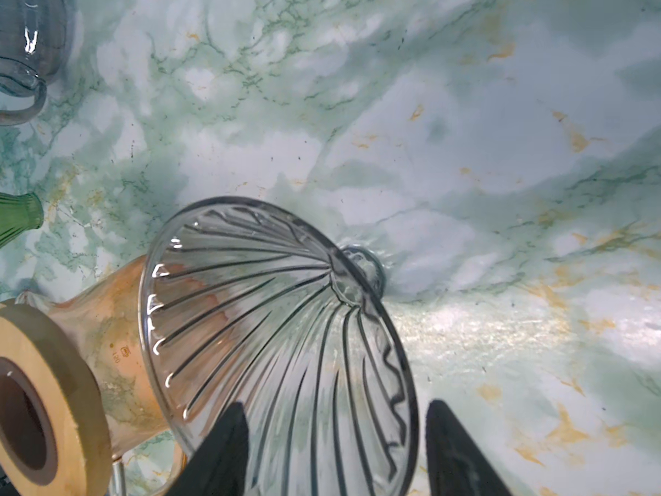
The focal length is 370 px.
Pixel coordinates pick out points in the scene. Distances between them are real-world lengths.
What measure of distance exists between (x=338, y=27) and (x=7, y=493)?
1.891ft

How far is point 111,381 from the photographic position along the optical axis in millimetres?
171

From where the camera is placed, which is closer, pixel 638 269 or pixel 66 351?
pixel 638 269

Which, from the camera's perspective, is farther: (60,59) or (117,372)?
(60,59)

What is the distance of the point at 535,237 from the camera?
0.15 metres

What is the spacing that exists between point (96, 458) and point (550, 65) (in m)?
0.23

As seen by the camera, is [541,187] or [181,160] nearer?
[541,187]

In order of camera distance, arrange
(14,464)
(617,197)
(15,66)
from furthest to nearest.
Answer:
(15,66), (14,464), (617,197)

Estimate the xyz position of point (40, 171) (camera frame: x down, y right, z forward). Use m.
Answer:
(-0.064, -0.251, 0.318)

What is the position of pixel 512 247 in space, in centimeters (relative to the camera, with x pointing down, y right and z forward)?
(-0.1, 7.6, 15.3)

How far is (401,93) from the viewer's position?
157mm

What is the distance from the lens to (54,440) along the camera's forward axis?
0.555 ft

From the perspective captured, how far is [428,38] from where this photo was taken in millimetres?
146

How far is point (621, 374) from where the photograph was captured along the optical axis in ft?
0.48

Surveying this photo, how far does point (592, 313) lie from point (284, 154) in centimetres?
15.3

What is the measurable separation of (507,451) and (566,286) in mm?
81

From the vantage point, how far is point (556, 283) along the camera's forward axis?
0.15 metres

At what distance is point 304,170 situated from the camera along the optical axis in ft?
0.63

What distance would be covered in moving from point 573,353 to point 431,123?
106 millimetres

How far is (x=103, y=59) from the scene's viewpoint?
9.61 inches

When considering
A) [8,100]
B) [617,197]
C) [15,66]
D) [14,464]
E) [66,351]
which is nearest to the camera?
[617,197]

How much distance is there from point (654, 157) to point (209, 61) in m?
0.21

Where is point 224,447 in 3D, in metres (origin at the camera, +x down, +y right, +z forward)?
(0.037, -0.021, 0.078)
